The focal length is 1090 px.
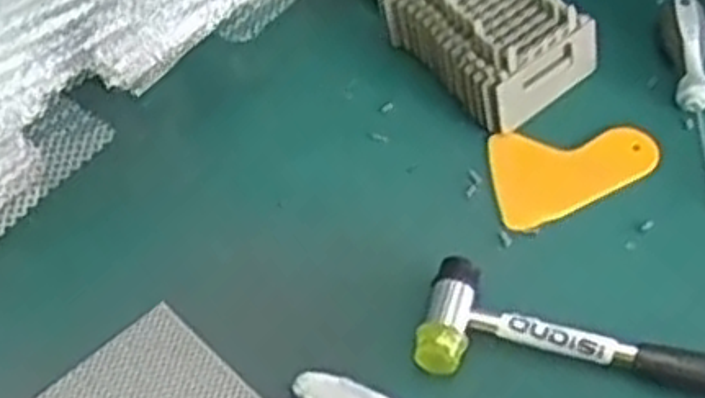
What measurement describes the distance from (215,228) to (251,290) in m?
0.047

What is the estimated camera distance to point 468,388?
0.578 meters

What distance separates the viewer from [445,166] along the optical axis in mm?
656

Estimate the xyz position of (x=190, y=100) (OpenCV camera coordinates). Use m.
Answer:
(-0.102, -0.062, 0.695)

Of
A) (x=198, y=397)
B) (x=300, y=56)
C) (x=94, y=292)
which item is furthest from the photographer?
(x=300, y=56)

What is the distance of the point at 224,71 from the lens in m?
0.705

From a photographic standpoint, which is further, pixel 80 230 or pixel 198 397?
pixel 80 230

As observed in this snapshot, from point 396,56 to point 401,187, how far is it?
10.4 centimetres

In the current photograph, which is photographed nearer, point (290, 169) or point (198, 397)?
point (198, 397)

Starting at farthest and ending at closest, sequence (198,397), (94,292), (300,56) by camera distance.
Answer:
(300,56) → (94,292) → (198,397)

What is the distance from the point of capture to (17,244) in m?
0.653

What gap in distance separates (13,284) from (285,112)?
0.188 metres

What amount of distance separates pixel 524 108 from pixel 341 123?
113 mm

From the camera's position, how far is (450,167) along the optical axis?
0.655 metres

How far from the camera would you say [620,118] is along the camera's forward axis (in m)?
0.697

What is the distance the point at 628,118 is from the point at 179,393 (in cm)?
33.0

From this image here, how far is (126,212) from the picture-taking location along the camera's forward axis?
26.17 inches

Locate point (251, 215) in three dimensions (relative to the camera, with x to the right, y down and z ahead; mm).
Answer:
(-60, 10, 651)

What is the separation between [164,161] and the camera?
0.676 metres

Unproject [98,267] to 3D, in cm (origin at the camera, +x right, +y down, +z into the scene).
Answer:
(-14.7, 4.0, 64.5)

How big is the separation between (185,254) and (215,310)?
41mm

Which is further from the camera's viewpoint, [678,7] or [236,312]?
[678,7]

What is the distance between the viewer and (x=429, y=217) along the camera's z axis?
2.081ft
